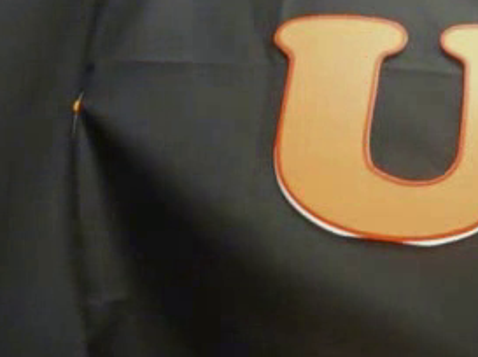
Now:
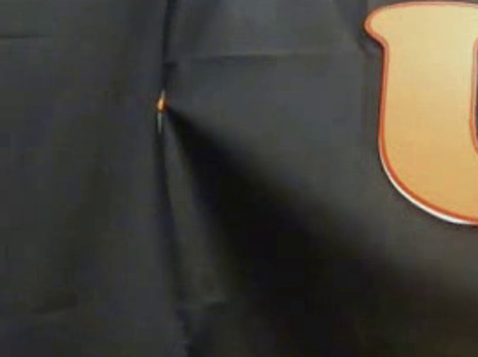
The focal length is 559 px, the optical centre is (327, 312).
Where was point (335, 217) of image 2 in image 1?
[228, 224]
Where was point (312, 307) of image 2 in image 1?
[204, 309]
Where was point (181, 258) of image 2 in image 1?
[85, 256]
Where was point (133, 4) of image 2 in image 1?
[62, 7]
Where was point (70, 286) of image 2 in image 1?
out of view
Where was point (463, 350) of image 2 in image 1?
out of view
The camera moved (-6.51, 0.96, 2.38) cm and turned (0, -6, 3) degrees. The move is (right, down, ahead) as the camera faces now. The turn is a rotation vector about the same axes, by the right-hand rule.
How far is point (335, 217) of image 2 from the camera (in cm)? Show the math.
Match in image 1: (228, 224)
Lens distortion: too large to triangulate
Estimated depth: about 64.6 cm
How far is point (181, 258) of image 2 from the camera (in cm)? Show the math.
Match in image 1: (85, 256)
Lens distortion: too large to triangulate
Estimated depth: about 71.7 cm
